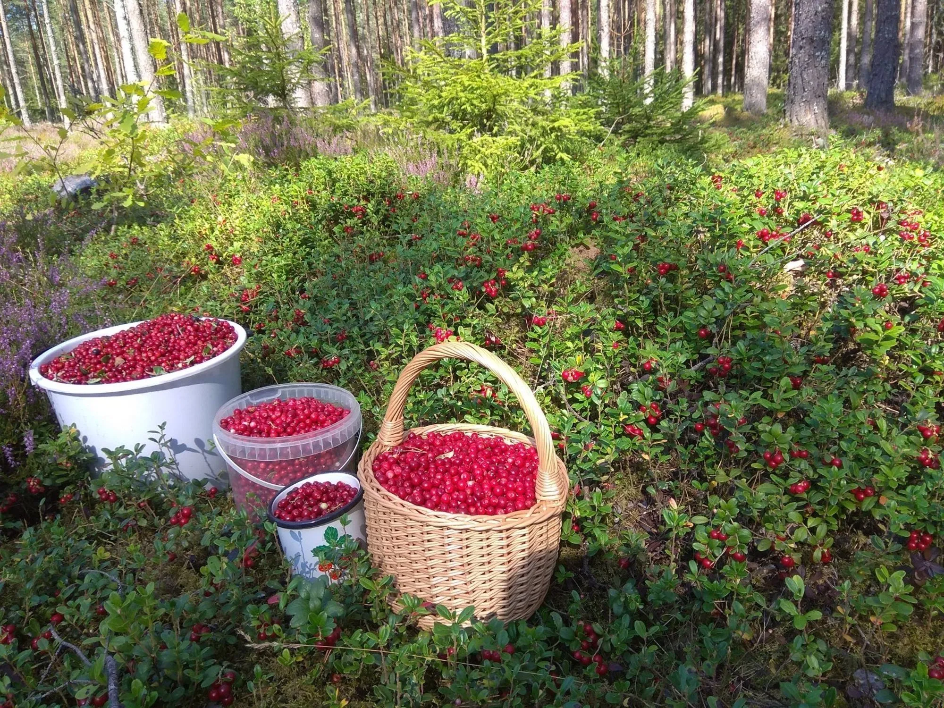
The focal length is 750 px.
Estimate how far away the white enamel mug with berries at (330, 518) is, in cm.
90.8
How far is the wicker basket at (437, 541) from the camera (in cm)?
83.7
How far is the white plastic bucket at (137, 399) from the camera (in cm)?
106.2
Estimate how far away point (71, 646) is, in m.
0.75
